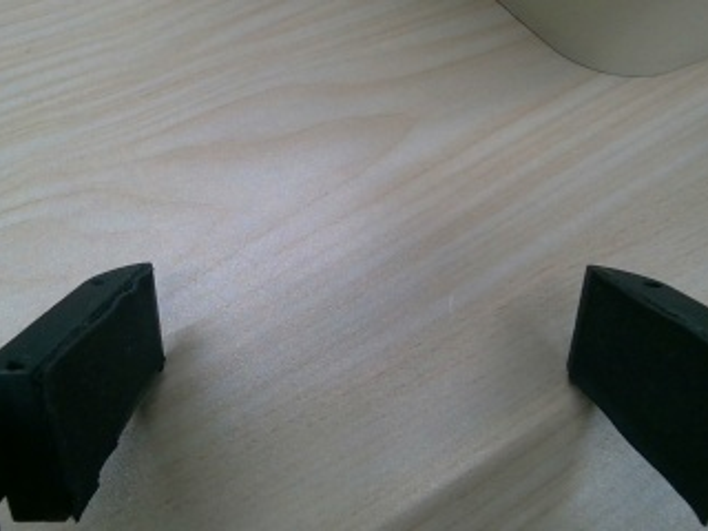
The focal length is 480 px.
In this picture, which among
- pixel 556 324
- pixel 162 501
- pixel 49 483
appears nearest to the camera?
pixel 49 483

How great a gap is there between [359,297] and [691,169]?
9.5 cm

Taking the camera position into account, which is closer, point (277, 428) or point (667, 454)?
point (667, 454)

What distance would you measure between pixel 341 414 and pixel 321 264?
34 mm

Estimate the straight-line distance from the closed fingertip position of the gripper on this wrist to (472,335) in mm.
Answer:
26

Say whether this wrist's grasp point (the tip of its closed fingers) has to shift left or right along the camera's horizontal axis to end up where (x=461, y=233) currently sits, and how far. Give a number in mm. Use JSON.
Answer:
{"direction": "right", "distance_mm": 24}

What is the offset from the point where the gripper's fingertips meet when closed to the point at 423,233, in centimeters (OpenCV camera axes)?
(1.5, -1.5, 0.4)

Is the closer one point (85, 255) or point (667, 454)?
point (667, 454)

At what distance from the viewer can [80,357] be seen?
0.211ft

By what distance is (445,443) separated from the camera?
0.096 m

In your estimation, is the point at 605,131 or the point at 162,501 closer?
the point at 162,501

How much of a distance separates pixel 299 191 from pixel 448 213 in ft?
0.122

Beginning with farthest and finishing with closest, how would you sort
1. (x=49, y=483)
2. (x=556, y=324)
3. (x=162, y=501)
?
(x=556, y=324), (x=162, y=501), (x=49, y=483)

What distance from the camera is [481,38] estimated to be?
0.150m

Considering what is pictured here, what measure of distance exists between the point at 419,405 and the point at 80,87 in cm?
12.7

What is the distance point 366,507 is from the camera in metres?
0.090

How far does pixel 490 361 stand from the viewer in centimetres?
10.4

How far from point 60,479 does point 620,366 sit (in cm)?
8.5

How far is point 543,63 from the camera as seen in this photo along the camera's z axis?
0.480ft

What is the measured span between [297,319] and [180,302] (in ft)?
0.088

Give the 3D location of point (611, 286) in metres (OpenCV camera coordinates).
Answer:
(0.042, 0.003, 0.082)

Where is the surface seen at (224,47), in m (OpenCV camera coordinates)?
(-0.039, -0.066, 0.143)

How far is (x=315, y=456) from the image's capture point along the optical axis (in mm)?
93

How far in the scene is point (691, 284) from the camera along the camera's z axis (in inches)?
4.52

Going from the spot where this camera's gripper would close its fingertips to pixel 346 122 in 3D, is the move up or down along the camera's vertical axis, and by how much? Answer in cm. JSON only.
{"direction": "up", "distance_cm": 4.7}

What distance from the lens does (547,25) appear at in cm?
14.5

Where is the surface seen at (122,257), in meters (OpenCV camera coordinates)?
(-0.055, -0.002, 0.110)
